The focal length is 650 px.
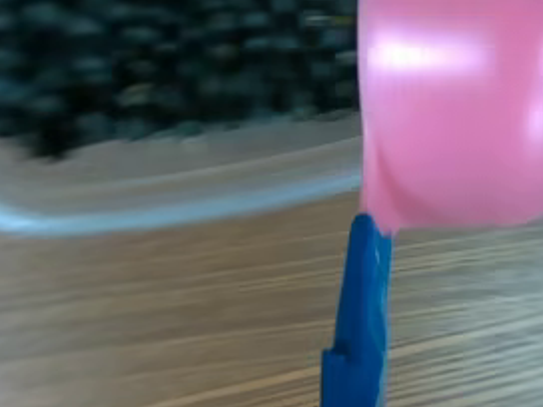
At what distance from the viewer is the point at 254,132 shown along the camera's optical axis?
0.183m

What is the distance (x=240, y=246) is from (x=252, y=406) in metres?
0.071

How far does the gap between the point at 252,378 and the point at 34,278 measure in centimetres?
9.0

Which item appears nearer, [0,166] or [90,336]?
[0,166]

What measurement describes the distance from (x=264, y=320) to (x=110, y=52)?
0.405ft

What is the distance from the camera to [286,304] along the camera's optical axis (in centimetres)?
25.4

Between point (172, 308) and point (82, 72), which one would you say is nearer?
point (82, 72)

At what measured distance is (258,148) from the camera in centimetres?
17.4

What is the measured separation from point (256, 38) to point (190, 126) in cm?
3.0

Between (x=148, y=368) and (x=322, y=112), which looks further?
(x=148, y=368)

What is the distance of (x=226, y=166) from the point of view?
0.552 feet

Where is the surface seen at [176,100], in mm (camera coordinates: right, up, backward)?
(-25, 28, -182)

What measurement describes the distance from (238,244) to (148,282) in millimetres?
35

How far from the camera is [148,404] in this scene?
0.262 m

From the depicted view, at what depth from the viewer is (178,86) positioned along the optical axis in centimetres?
18.2

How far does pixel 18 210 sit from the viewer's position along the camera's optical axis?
0.157 m

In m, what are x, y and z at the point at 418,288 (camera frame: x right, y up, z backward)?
(0.060, -0.035, -0.258)

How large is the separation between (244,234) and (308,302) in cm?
3.8

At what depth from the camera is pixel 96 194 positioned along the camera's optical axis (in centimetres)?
16.4

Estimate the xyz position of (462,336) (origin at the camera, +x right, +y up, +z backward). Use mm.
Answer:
(82, -57, -268)

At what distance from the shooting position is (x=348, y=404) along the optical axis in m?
0.078
